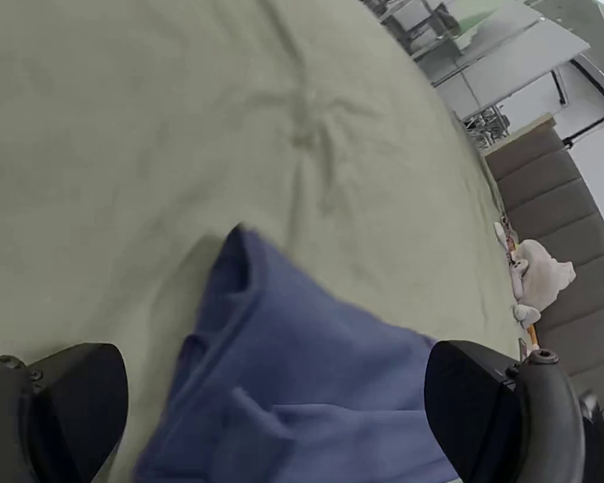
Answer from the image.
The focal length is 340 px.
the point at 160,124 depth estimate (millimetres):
150
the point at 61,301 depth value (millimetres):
94
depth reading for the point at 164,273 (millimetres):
130
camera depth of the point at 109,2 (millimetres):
144
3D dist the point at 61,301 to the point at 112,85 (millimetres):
106
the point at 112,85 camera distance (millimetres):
134
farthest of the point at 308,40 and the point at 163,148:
point at 308,40
